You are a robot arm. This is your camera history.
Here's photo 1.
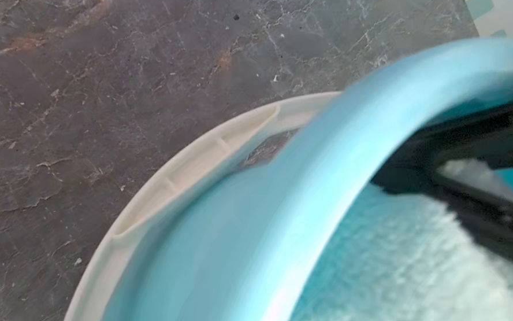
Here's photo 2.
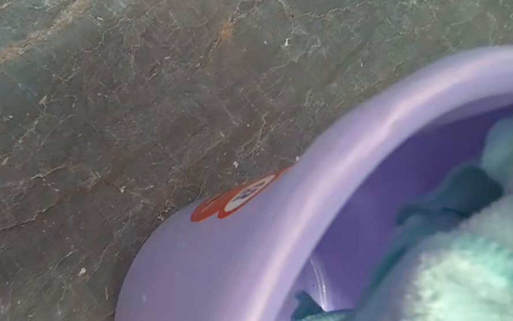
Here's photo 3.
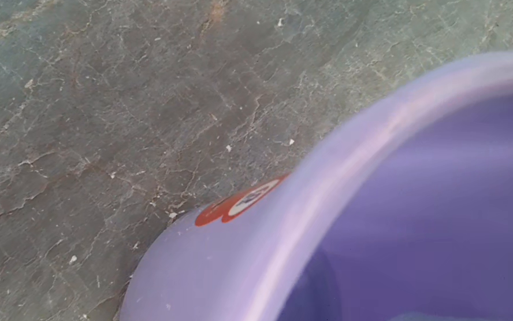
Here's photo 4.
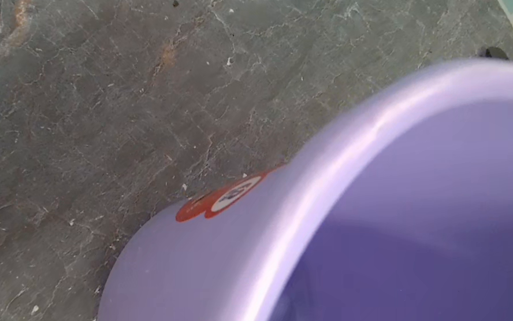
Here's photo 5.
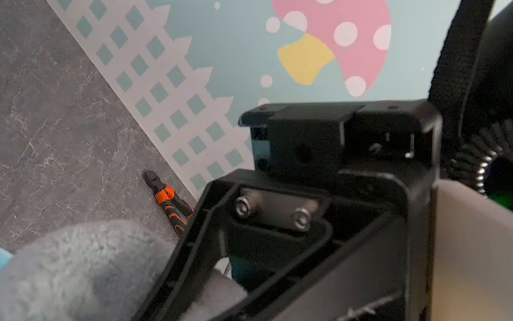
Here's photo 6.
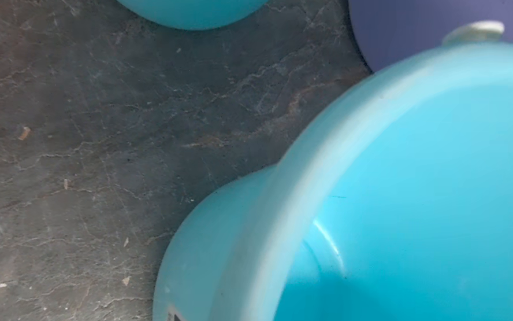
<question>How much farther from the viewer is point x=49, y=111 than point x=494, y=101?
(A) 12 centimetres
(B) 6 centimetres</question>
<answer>A</answer>
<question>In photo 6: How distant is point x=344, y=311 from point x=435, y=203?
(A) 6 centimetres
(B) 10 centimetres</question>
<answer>B</answer>
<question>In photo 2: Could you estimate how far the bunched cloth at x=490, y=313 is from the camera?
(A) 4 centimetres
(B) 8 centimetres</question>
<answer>B</answer>
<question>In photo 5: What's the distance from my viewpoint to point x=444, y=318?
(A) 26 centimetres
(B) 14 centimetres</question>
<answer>B</answer>
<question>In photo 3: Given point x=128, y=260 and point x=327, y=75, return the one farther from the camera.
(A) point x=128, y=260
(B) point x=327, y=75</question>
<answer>B</answer>
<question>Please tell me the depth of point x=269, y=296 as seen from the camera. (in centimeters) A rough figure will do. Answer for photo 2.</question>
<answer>6 centimetres.</answer>
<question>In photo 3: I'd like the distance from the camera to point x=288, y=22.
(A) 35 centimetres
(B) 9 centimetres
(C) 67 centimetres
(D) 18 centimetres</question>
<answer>A</answer>
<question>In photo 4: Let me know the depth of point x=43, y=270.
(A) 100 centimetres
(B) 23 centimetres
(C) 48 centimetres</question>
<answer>B</answer>
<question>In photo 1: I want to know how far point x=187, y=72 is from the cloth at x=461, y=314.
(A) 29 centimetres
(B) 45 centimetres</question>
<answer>A</answer>
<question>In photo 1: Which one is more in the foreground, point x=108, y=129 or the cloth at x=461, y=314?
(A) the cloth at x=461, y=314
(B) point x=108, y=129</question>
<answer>A</answer>
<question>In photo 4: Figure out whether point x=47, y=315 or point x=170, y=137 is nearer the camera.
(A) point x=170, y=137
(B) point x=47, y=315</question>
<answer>B</answer>
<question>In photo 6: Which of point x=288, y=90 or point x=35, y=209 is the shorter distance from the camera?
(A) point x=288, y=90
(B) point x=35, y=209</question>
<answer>B</answer>
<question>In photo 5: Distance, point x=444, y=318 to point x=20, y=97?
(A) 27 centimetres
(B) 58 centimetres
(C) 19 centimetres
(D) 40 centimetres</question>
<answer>B</answer>
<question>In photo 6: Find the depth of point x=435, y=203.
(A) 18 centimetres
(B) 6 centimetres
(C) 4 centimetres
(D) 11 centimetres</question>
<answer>A</answer>
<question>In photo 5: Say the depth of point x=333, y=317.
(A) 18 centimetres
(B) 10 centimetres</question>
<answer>B</answer>
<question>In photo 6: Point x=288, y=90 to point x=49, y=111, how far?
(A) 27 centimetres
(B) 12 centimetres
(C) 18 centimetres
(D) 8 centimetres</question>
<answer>C</answer>
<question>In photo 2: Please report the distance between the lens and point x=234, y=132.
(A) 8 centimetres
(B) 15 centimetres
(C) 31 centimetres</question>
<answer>C</answer>
